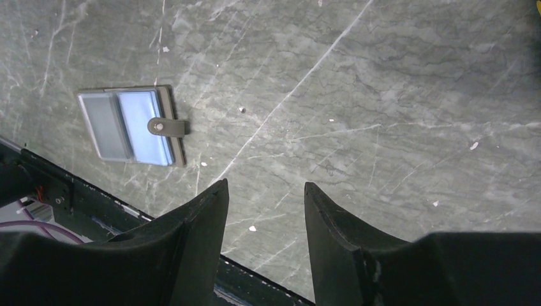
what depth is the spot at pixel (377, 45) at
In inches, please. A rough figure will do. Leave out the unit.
10
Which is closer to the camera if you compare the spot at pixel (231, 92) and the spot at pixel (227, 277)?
spot at pixel (231, 92)
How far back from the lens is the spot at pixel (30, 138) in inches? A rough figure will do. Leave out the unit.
18
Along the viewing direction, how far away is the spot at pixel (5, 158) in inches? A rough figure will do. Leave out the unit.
19
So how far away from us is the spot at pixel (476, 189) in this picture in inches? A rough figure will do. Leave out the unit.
10
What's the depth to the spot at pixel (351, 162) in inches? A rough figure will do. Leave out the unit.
11
